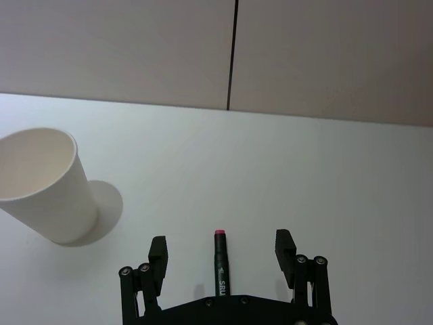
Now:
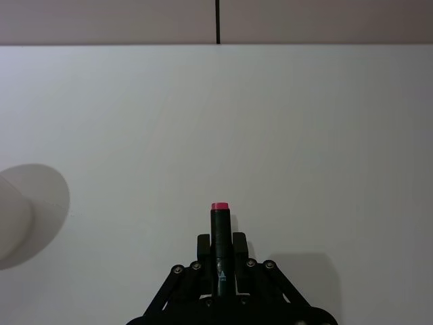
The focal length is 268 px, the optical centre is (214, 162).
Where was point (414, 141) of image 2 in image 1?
[358, 185]
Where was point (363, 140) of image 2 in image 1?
[324, 182]
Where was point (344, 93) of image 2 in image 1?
[313, 150]
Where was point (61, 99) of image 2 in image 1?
[116, 139]
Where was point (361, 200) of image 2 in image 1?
[320, 221]
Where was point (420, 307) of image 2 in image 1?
[353, 290]
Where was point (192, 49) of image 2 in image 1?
[210, 112]
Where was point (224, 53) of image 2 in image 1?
[232, 116]
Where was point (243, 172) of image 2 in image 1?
[241, 197]
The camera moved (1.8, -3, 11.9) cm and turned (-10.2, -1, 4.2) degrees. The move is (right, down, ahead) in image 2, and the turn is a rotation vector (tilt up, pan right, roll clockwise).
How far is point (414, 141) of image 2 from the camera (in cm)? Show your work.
Match in image 1: (358, 185)
Lens distortion: small
Without the rotation = (358, 185) rotated by (10.2, 1, -4.2) degrees = (364, 126)
Disparity in x = 364 − 414 = -50 px
Pixels from centre = 364 − 214 = 150 px
Depth = (focal length × move right − pixels from centre × move ahead) / disparity = (268 × 1.8 − 150 × 11.9) / (-50) = (482.4 − 1785) / (-50) = -1302.6 / (-50) = 26.1 cm
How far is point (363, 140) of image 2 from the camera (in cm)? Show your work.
Match in image 1: (324, 182)
Lens distortion: small
Without the rotation = (324, 182) rotated by (10.2, 1, -4.2) degrees = (330, 126)
Disparity in x = 330 − 363 = -33 px
Pixels from centre = 330 − 214 = 116 px
Depth = (focal length × move right − pixels from centre × move ahead) / disparity = (268 × 1.8 − 116 × 11.9) / (-33) = (482.4 − 1380.4) / (-33) = -898 / (-33) = 27.2 cm
